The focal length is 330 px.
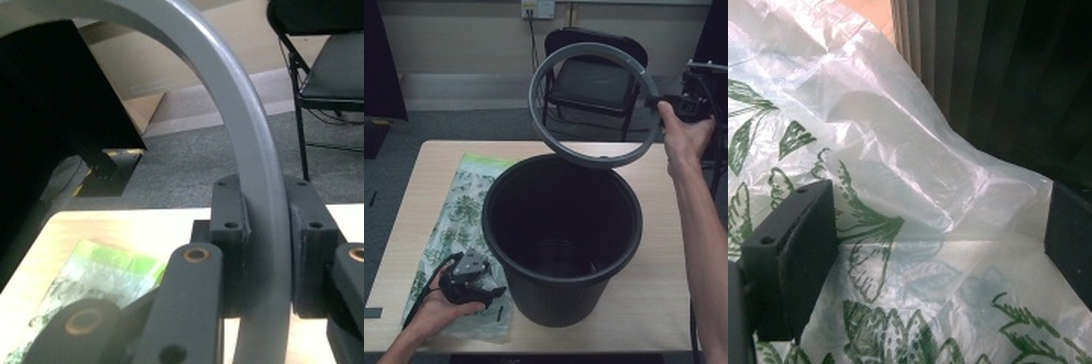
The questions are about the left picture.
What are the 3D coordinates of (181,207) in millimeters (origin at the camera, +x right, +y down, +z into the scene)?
(2, 113, 1507)

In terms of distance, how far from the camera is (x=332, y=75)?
3.214ft

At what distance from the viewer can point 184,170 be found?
1.66 metres

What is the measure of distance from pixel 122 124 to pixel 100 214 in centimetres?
102.8

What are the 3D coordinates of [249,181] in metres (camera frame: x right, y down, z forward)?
(0.019, 0.000, 0.091)

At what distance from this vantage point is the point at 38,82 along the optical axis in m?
1.50

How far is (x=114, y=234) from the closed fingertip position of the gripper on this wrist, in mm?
505

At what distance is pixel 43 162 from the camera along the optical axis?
69.96 inches

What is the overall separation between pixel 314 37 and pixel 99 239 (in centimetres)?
122.8

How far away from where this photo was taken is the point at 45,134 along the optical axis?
1772 millimetres

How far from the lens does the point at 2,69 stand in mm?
1483

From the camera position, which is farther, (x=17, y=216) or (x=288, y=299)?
(x=17, y=216)

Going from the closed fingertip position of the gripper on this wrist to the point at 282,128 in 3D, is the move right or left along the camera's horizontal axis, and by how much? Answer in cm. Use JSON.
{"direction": "right", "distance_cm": 47.2}

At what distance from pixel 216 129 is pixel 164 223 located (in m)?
1.30

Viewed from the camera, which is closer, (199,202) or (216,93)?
(216,93)

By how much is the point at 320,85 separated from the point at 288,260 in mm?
1030

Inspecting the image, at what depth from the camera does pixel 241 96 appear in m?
0.09

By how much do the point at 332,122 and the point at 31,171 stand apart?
146.5 cm

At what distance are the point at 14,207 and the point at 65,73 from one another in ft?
2.19

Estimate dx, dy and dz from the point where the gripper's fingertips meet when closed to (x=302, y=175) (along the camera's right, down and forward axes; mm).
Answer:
(478, -37, 1207)

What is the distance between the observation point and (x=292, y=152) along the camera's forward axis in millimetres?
1430

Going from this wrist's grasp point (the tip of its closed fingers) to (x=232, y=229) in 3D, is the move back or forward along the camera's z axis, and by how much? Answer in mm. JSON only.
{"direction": "back", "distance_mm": 33}

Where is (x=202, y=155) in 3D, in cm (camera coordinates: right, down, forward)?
(11.0, -13.6, 168.3)

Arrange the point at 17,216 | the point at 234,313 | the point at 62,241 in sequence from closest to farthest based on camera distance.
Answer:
the point at 234,313, the point at 62,241, the point at 17,216

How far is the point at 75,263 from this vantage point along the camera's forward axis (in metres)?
0.58

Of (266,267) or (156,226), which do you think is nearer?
(266,267)

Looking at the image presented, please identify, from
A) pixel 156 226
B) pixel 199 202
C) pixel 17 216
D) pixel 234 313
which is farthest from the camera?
pixel 17 216
